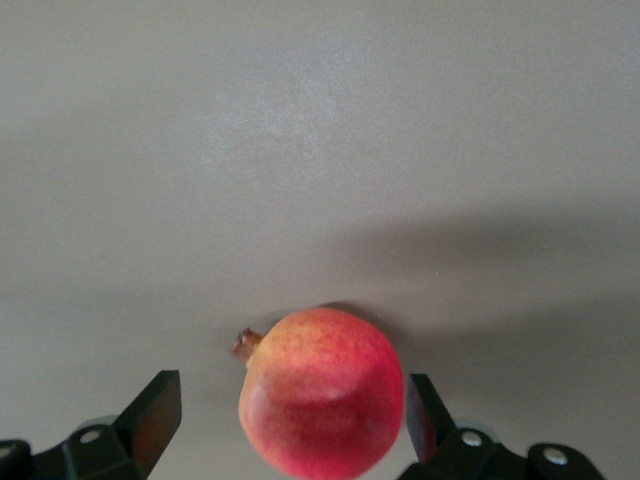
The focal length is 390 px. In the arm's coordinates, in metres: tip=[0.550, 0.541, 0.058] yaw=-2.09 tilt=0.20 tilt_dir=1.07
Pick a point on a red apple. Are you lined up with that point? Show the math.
Red apple: pixel (321, 401)
Spot straight below the gripper: (297, 382)
Offset right in the picture ≈ 0.011 m
Offset up in the picture ≈ -0.007 m
Picture right, in the arm's axes = (cos(yaw), sin(yaw)) = (cos(-2.09), sin(-2.09)) = (-0.496, -0.868)
Picture up, in the arm's axes = (-sin(yaw), cos(yaw)) = (0.868, -0.496)
Move = offset right × picture right + offset up × picture up = 0.011 × (-0.496, -0.868) + (-0.007) × (0.868, -0.496) = (-0.012, -0.006) m
New position = tip + move = (0.550, 0.541) + (-0.012, -0.006) = (0.538, 0.535) m
Length of the move = √((-0.012)² + (-0.006)²) = 0.013 m
Lined up (within 0.02 m)? 0.013 < 0.02, so yes
